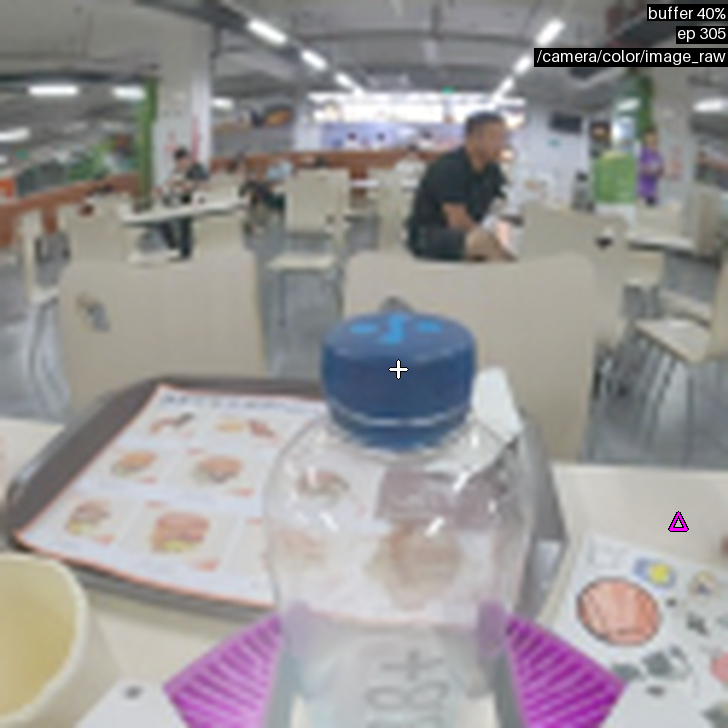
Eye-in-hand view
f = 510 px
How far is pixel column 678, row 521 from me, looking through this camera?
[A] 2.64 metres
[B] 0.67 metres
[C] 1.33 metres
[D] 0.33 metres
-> [D] 0.33 metres
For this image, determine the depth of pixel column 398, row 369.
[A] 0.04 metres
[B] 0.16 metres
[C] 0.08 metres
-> [C] 0.08 metres
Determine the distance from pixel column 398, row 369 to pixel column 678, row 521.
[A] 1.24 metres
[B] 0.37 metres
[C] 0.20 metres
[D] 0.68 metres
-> [B] 0.37 metres
